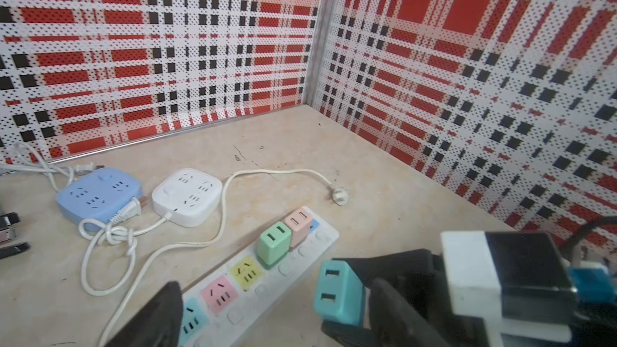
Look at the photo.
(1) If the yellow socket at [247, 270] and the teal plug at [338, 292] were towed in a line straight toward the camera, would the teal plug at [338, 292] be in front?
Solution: yes
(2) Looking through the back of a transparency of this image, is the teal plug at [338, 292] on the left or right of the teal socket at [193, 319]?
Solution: left
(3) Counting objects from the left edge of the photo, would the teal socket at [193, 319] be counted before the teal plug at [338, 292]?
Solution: yes
